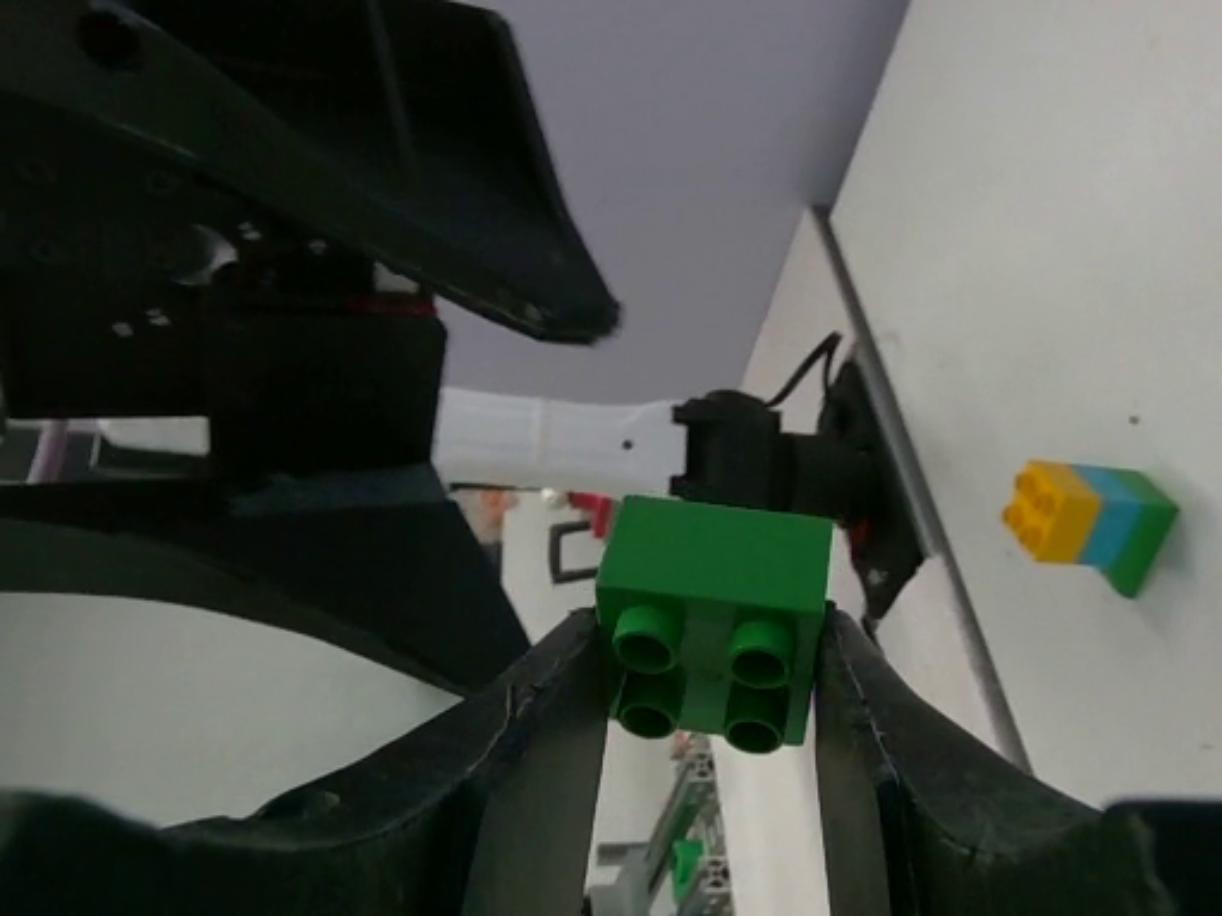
A vertical partition drawn in the image halfway between the green brick at (709, 594) and the yellow lego at (1053, 510) splits the picture in two. Which part holds the yellow lego at (1053, 510): right or left?
Right.

To give the yellow lego at (1053, 510) more sideways clearance from the green brick at (709, 594), which way should the yellow lego at (1053, 510) be slid in the image, left or right?
Right.

